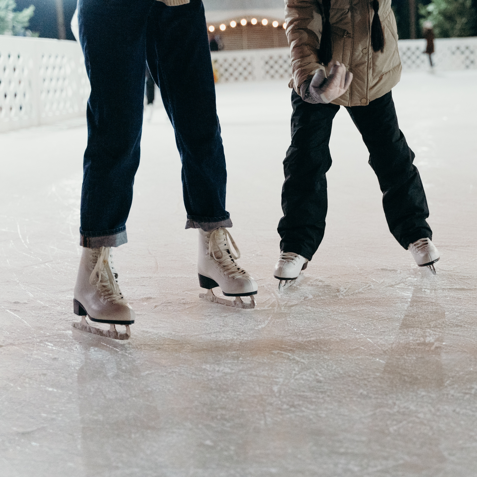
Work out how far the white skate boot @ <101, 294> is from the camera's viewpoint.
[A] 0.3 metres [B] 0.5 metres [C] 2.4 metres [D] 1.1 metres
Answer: C
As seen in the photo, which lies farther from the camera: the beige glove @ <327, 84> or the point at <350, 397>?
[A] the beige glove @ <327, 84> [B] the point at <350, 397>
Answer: A
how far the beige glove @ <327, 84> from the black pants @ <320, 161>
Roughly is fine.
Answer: 0.4 metres.
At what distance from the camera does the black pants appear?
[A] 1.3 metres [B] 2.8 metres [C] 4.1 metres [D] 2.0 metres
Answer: B
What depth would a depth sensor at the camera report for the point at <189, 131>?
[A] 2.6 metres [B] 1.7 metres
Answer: A
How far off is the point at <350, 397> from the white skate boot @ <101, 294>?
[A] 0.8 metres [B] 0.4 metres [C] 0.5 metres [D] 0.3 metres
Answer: A
